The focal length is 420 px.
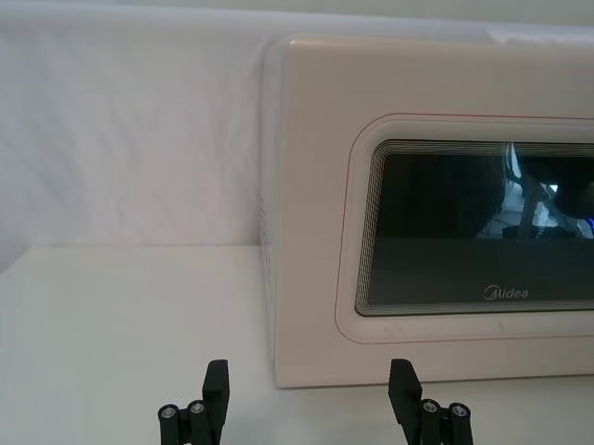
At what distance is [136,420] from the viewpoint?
286 mm

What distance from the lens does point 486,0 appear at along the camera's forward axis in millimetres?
609

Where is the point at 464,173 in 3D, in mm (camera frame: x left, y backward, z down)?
(-104, -260, -30)

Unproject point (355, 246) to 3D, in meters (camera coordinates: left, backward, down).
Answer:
(-0.037, -0.265, 0.015)

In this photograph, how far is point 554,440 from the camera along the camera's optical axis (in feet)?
0.923

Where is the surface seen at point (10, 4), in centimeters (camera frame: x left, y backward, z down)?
(30.7, -43.7, -23.4)

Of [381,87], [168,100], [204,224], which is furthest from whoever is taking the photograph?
[204,224]

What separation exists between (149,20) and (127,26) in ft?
0.083

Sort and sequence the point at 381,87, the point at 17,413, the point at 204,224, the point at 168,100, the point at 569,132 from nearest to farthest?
1. the point at 381,87
2. the point at 569,132
3. the point at 17,413
4. the point at 168,100
5. the point at 204,224

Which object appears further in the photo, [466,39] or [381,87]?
[466,39]

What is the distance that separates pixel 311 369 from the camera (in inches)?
11.71

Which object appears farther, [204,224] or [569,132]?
[204,224]

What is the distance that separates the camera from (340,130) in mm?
233

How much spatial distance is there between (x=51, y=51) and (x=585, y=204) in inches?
20.73

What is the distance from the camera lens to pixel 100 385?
31.3 centimetres

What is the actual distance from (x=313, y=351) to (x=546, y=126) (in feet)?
0.674

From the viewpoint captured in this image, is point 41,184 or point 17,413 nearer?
point 17,413

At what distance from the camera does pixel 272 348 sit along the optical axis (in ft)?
1.006

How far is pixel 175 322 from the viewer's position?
0.396m

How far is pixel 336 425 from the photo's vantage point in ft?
0.950

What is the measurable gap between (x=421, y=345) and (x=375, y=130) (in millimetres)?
162

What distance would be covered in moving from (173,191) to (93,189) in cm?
9.8

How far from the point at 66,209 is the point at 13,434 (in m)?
0.317
